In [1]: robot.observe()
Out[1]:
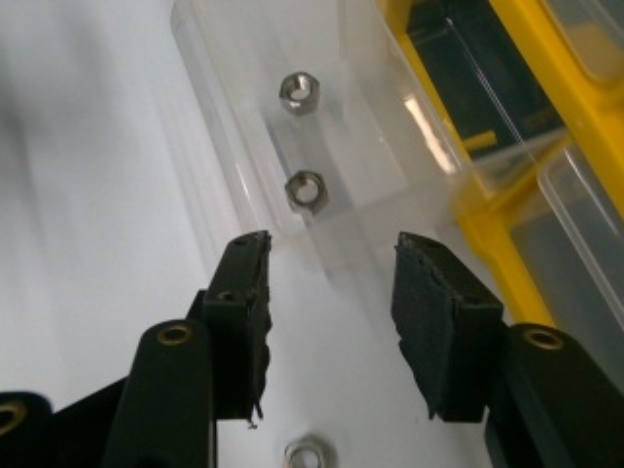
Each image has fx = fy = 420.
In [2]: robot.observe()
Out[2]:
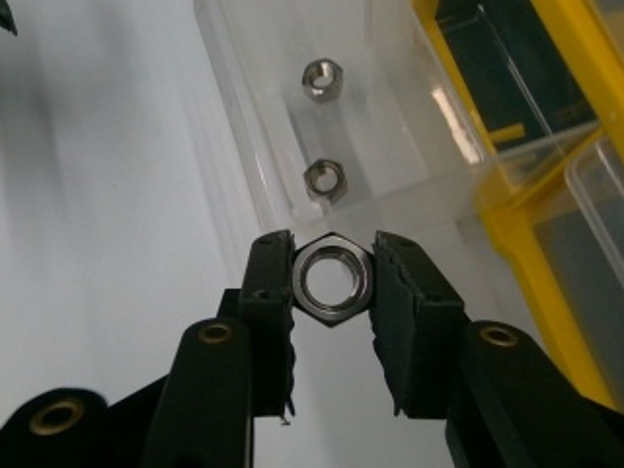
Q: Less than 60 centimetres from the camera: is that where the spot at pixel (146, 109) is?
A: yes
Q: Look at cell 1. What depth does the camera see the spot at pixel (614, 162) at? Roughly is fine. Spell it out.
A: twelve centimetres
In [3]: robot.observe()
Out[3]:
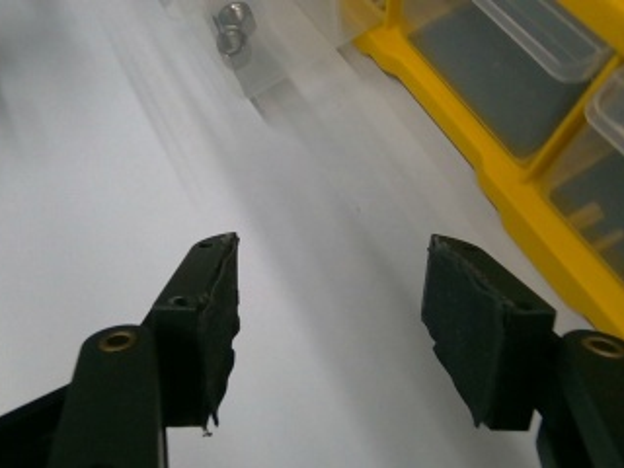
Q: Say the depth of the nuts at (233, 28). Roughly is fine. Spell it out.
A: twenty-five centimetres
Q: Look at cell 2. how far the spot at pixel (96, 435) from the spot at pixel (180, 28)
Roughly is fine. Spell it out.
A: thirty centimetres
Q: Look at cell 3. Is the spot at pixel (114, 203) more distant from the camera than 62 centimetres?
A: no
